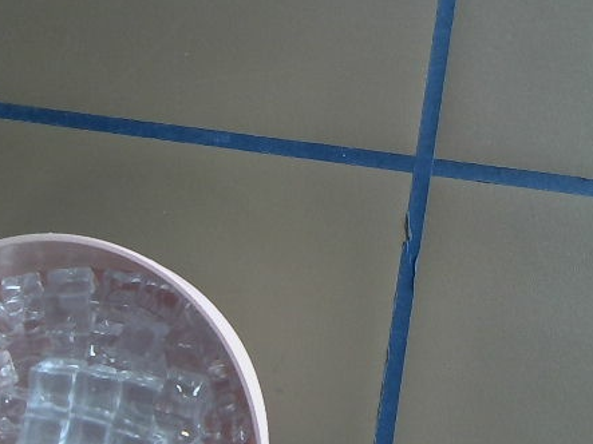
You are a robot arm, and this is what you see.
The distance from the camera to point 50,179 exceeds that to point 512,421 by 2.3 inches.
The distance from the camera to point 293,276 exceeds that to point 60,254 by 1.9 inches.
The distance from the camera to point 351,421 is 14.0 inches.
The z-distance from the camera to point 146,395 is 12.6 inches.
Point 40,318 lies at roughly 13.3 inches from the camera.
The segment joining point 60,254 and point 293,276 has a length of 4.9 inches.
